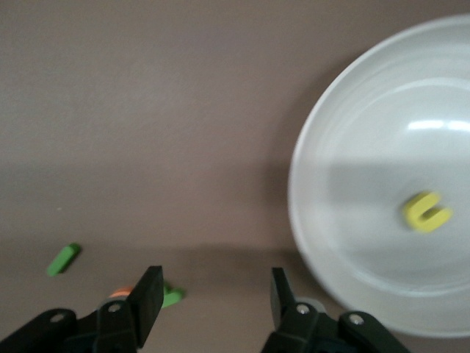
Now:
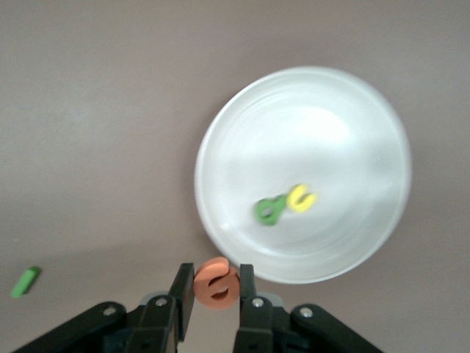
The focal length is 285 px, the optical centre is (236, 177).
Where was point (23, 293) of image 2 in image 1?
[60, 272]
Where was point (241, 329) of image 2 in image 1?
on the gripper
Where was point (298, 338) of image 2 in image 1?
on the gripper
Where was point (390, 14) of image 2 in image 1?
out of view
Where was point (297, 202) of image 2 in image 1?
[420, 217]
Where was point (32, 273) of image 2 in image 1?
[71, 250]
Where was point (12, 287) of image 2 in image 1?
[49, 263]
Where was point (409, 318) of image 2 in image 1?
out of view
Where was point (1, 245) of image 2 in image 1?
[44, 212]
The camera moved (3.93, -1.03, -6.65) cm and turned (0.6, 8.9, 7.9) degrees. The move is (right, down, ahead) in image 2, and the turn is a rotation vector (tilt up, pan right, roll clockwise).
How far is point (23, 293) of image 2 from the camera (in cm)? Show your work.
Same point in image 1: (60, 272)
Lens distortion: small
With the camera's turn undone = (60, 272) rotated by (-0.6, -8.9, -7.9) degrees = (9, 316)
Shift in y = 316 - 293 = 23 px
Pixels from centre = 316 - 177 = 139 px
Depth = (focal length * move down - pixels from centre * move ahead) / shift = (285 * (-1.03) - 139 * (-6.65)) / 23 = (-293.55 - (-924.35)) / 23 = 630.8 / 23 = 27.4 cm
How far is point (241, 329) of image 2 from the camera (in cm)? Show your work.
Same point in image 1: it moves with the camera, so can't triangulate
Estimated depth ~ 9.6 cm
